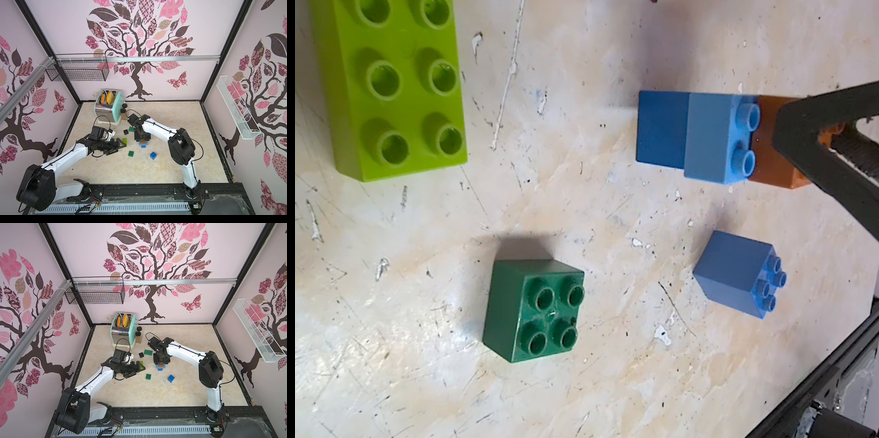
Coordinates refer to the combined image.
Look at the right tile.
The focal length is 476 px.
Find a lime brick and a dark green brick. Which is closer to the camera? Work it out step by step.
Lime brick: pixel (384, 34), depth ≈ 11.9 cm
Dark green brick: pixel (536, 312), depth ≈ 17.7 cm
Compare the depths: 11.9 < 17.7
Closer: lime brick
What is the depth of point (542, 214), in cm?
19.5
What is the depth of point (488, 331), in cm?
18.3
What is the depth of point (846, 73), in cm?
41.8
